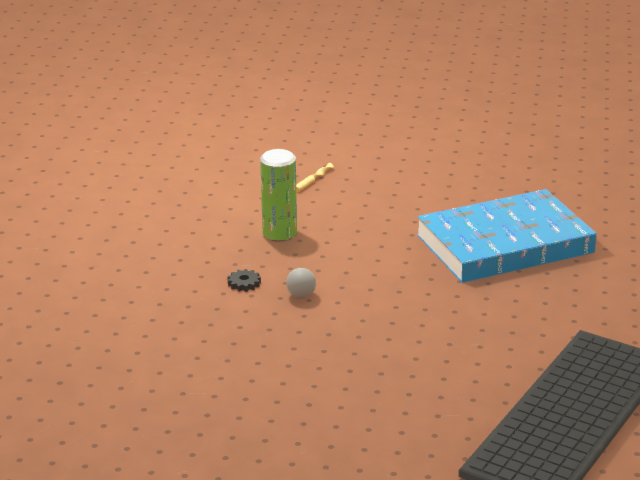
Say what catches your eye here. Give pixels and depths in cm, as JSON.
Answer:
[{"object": "book", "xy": [505, 235], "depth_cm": 236.7}, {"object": "keyboard", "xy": [563, 415], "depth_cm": 200.8}]

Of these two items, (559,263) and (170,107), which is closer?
(559,263)

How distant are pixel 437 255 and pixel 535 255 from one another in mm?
146

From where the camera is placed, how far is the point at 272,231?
2.41 metres

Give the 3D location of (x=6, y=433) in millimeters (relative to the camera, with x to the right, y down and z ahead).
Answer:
(-394, 243, 2009)

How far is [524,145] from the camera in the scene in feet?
8.85

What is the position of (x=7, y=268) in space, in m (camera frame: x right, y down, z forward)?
(-0.461, 0.042, 2.360)

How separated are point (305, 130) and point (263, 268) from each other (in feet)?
1.53

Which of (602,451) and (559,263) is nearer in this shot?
(602,451)

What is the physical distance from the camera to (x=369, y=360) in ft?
7.03

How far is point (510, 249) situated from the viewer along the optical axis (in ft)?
7.65

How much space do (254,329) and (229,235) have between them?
0.27 metres

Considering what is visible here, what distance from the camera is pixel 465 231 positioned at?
2.38 meters

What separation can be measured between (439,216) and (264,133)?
45.2cm

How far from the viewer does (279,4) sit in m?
3.26

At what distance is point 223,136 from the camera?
8.977 feet

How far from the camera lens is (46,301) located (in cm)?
227.9
